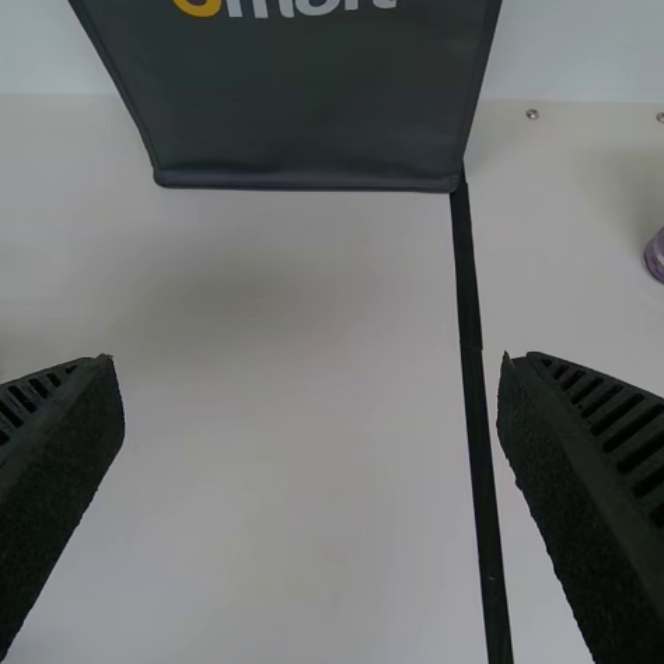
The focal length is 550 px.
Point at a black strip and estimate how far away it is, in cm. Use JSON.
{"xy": [496, 618], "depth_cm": 38.7}
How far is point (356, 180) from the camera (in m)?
0.529
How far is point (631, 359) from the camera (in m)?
0.472
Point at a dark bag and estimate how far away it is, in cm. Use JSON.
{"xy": [251, 93], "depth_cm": 44.2}
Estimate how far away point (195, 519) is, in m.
0.413
